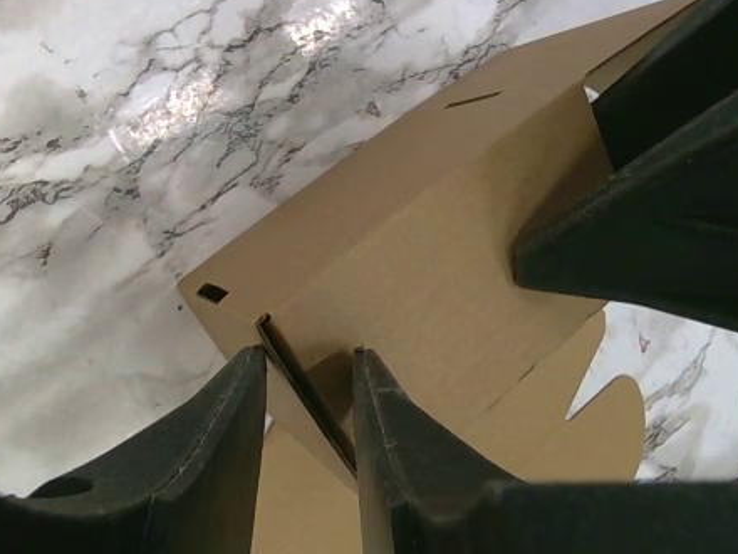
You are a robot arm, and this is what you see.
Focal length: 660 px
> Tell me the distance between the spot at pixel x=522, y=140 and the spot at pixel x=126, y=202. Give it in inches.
Just about 5.2 inches.
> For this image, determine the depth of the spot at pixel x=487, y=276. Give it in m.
The depth is 0.165 meters.
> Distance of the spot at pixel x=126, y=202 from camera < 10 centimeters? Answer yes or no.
no
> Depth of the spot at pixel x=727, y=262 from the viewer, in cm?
The camera is 14.3 centimeters from the spot at pixel x=727, y=262.
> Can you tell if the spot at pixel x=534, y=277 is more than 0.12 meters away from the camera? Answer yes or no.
yes
